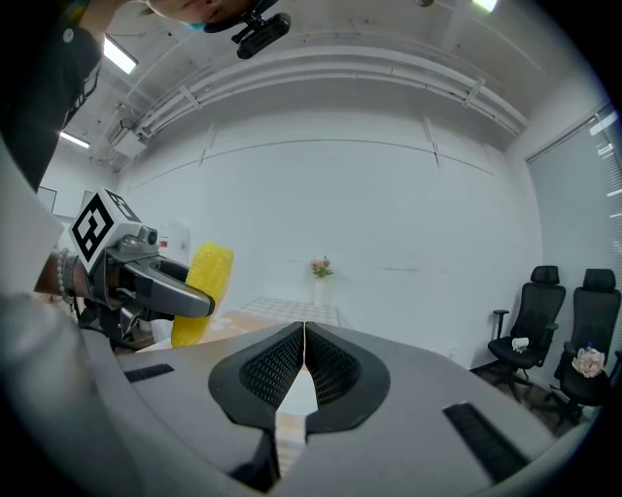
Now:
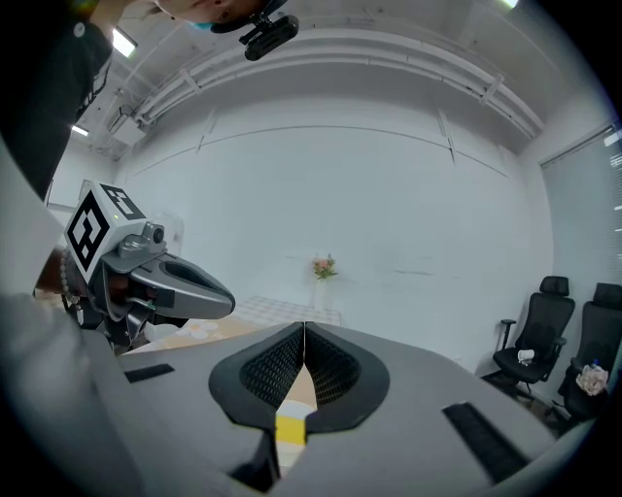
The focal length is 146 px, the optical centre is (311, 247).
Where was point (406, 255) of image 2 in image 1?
[395, 254]
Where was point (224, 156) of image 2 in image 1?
[226, 170]
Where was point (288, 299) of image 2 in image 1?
[290, 298]
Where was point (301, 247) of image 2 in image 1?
[300, 250]
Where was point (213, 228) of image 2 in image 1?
[219, 236]
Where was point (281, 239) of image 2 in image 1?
[282, 244]
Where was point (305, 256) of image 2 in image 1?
[304, 259]
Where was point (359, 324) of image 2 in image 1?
[355, 318]
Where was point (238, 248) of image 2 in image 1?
[243, 254]
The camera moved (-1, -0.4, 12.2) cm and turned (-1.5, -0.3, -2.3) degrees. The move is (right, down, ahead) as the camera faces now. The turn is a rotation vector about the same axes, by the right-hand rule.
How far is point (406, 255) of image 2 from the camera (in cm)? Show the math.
In image 1: (395, 254)
Lens distortion: too large to triangulate
Depth by eye: about 86.6 cm
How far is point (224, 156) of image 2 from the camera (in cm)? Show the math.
In image 1: (226, 170)
Lens distortion: too large to triangulate
Depth by eye: about 110.0 cm
